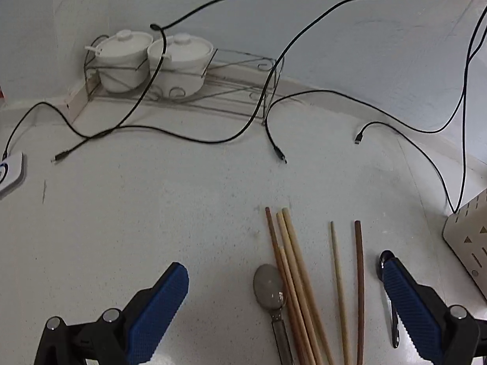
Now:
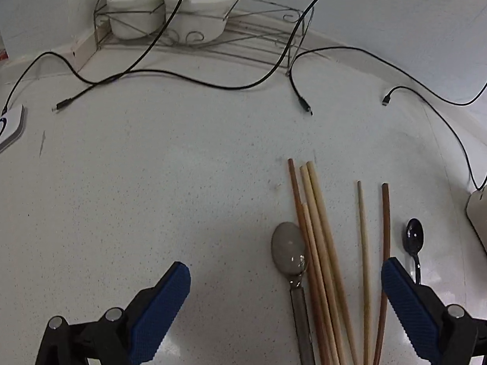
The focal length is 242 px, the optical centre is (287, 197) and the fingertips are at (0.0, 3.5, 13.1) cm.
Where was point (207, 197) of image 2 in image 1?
[195, 245]
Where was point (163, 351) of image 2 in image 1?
out of view
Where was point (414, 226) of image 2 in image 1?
[386, 257]
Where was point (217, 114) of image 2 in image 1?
[200, 168]
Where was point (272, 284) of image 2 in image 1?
[256, 318]
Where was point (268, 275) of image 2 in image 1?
[252, 311]
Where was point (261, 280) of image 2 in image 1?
[246, 315]
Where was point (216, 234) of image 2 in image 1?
[205, 277]
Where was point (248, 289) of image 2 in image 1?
[235, 323]
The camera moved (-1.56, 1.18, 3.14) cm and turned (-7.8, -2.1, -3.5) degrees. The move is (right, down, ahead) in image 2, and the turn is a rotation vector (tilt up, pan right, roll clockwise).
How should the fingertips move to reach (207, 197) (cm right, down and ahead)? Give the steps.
In image 1: (195, 245)
Lens distortion: small
With the camera's turn undone = (195, 245) rotated by (7.8, 2.1, 3.5) degrees = (205, 206)
Shift in y = 206 - 197 = 9 px, too small to triangulate
Depth ≈ 20.8 cm
Right of the camera ≈ -7.2 cm
Down from the camera ≈ 0.0 cm
From the fingertips = (right, down, depth) - fingertips = (-7.2, 0.0, 20.8) - (0.0, 3.5, 13.1) = (-7.2, -3.5, 7.7) cm
Between the fingers? no
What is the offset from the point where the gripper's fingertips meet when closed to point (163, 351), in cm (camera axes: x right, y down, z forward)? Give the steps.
In image 1: out of view, so can't triangulate
Depth ≈ 14.4 cm
Right of the camera ≈ -9.8 cm
Down from the camera ≈ 12.1 cm
From the fingertips = (right, down, depth) - fingertips = (-9.8, 12.1, 14.4) - (0.0, 3.5, 13.1) = (-9.8, 8.6, 1.3) cm
Between the fingers? no
